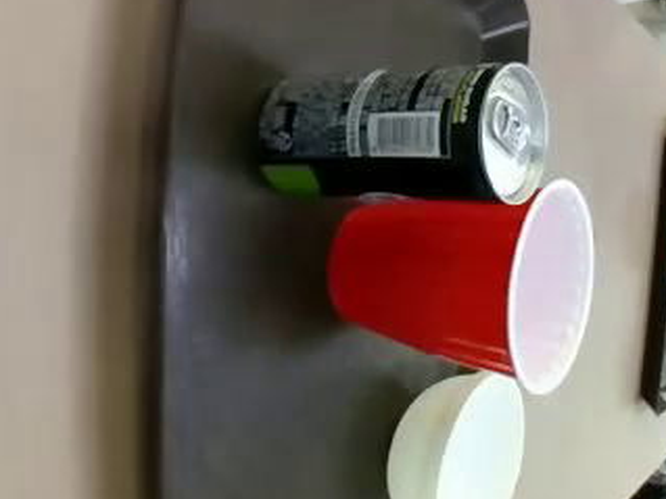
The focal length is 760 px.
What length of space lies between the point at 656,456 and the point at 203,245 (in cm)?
96.5

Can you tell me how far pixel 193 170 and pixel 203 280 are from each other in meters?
0.044

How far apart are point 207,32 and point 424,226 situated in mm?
123

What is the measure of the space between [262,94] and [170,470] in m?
0.160

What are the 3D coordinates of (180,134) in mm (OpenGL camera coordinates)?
(-60, 45, -290)

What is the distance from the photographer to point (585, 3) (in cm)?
61.6

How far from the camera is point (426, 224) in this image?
32.7 centimetres

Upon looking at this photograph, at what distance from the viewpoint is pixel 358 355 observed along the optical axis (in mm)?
394

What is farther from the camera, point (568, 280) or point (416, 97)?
point (568, 280)

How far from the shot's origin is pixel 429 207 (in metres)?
0.335

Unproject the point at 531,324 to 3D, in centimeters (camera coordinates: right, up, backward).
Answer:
(8.6, -3.3, -32.0)

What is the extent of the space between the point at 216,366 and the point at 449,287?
103 mm

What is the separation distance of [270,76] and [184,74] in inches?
1.89

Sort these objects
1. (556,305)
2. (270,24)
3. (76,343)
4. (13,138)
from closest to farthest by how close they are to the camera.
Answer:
(13,138)
(76,343)
(270,24)
(556,305)

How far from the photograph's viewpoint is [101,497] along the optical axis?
0.273m

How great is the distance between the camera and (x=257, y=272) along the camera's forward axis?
0.329 metres

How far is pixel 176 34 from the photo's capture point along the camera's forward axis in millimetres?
271

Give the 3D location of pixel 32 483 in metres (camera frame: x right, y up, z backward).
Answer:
(-0.110, -0.080, -0.248)

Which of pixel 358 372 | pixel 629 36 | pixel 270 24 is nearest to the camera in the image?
pixel 270 24

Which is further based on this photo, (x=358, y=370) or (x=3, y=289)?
(x=358, y=370)

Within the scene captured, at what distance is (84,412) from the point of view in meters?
0.266

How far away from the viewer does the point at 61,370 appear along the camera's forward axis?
25.7 cm

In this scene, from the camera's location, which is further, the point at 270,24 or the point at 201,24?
the point at 270,24
